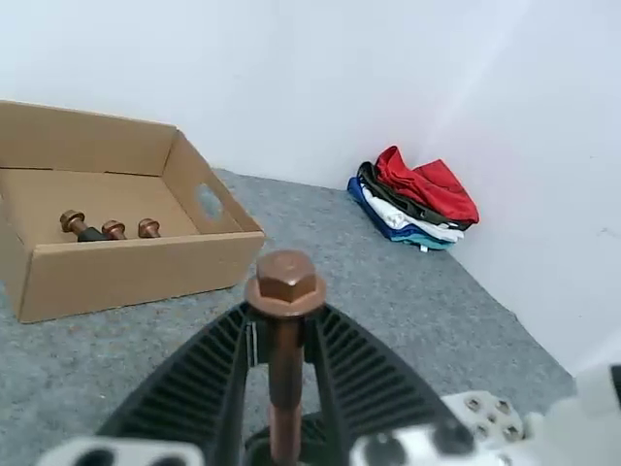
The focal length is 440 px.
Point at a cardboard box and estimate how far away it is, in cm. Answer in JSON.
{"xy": [123, 170], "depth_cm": 48.4}
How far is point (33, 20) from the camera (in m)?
0.41
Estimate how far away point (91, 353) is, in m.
0.30
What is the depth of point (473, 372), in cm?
51.7
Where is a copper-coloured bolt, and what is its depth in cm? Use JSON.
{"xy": [72, 220], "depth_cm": 36.9}
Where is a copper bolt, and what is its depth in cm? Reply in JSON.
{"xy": [285, 291], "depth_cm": 11.6}
